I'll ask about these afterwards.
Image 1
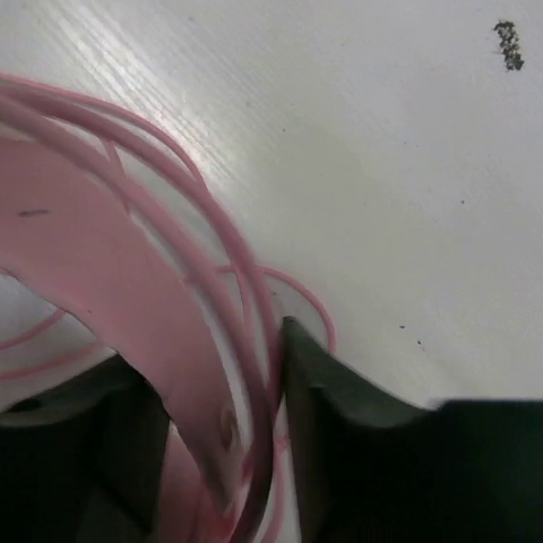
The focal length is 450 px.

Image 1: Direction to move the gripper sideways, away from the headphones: right.
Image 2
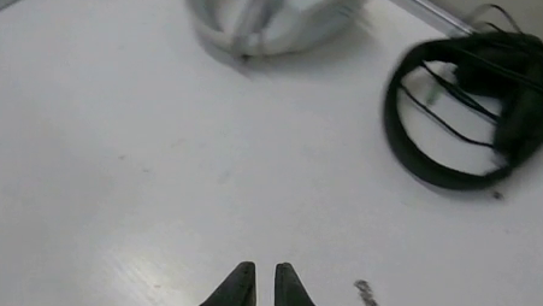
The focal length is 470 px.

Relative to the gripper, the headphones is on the right.
